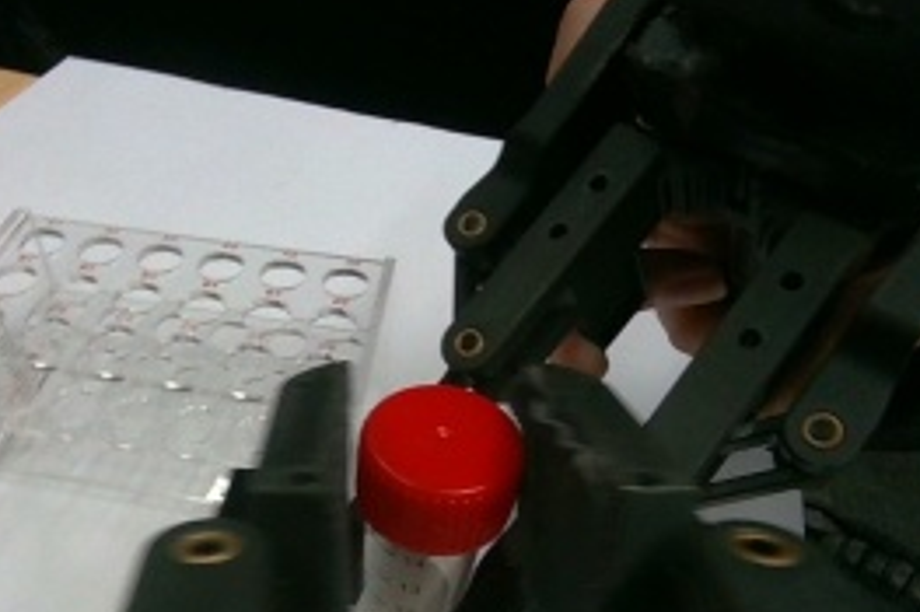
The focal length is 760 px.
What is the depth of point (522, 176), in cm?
13.5
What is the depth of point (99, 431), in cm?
29.7
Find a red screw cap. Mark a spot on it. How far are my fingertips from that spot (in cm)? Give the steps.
Where the fingertips would meet: at (432, 453), depth ≈ 11.4 cm
Red screw cap: at (442, 442), depth ≈ 8.8 cm
Ahead = object depth - fingertip depth = 8.8 - 11.4 = -2.6 cm
Right of the fingertips ≈ -0.1 cm
Down from the fingertips ≈ -0.3 cm
Distance = sqrt(ahead^2 + right^2 + down^2) = sqrt((-2.6)^2 + (-0.1)^2 + (-0.3)^2) = 2.6 cm
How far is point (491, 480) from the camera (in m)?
0.09
